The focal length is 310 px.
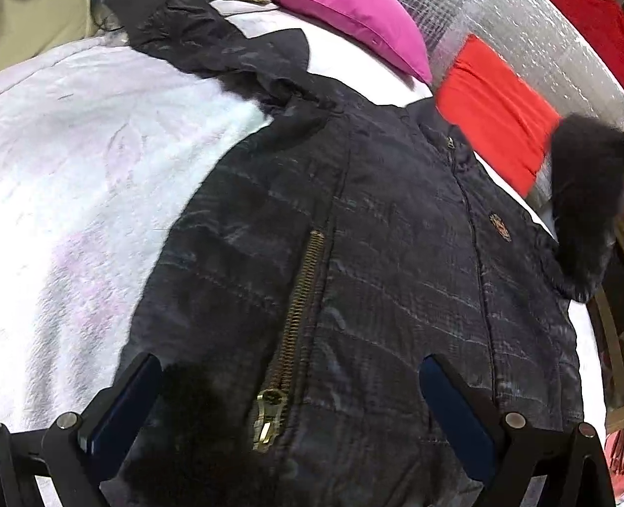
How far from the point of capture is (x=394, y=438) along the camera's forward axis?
0.137 m

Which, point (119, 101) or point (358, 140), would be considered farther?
point (358, 140)

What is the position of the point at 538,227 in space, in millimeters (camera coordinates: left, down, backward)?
(-438, -55, -463)

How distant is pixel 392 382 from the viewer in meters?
0.159

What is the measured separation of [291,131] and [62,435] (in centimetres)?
25.1

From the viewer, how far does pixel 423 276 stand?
0.226 metres

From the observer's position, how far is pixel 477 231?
0.320 metres

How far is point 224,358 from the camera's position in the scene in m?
0.130

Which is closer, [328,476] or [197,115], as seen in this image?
[328,476]

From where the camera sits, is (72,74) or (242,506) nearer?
(242,506)

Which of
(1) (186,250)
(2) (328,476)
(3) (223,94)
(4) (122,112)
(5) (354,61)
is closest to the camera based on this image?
(2) (328,476)

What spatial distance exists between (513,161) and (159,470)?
0.938 metres

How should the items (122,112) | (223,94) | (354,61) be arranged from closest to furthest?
(122,112), (223,94), (354,61)

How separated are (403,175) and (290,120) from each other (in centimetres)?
13.2

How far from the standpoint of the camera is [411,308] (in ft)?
0.659

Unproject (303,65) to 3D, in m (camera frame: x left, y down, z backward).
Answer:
(0.006, -0.212, -0.295)

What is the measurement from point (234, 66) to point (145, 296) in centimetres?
24.7

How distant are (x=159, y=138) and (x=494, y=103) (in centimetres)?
85.1

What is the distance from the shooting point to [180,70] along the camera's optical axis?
295 millimetres

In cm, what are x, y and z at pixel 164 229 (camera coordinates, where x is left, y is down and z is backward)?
(8.9, -1.5, -16.8)

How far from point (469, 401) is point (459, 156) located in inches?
18.62

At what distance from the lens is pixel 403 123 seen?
428 mm

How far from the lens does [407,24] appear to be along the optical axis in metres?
0.440
